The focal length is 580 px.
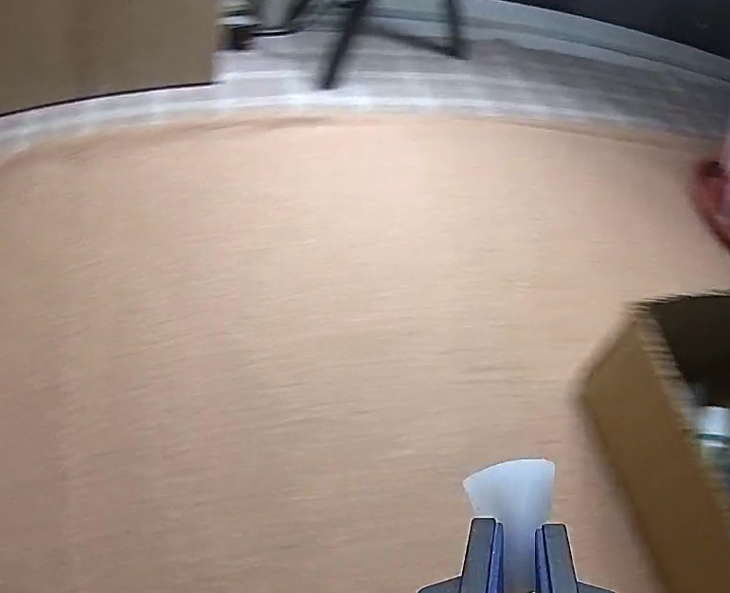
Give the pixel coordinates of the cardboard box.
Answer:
(632, 400)

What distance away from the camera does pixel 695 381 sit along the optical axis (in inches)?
10.81

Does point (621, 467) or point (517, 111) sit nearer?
point (621, 467)

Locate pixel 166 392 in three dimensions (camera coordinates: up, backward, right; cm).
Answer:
(-3.8, -23.9, -8.7)

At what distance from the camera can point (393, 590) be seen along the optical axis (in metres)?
0.197

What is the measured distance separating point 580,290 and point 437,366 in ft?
0.349

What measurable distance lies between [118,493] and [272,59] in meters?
0.341

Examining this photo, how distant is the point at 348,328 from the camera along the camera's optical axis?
0.273 metres

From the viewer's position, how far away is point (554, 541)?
0.102 metres

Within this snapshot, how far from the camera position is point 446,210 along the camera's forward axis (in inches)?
13.30

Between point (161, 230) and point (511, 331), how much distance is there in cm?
19.1

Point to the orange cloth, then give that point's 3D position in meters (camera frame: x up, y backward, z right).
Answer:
[135, 353], at (-0.022, -0.248, -0.104)

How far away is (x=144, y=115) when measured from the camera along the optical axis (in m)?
0.365

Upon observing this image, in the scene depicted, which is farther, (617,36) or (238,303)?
(617,36)

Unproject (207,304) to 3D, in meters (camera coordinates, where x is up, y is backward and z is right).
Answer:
(-0.002, -0.271, -0.075)

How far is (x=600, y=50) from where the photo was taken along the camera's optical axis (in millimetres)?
578

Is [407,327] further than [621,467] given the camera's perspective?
Yes

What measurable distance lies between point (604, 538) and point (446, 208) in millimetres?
204

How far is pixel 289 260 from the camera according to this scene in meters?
0.295
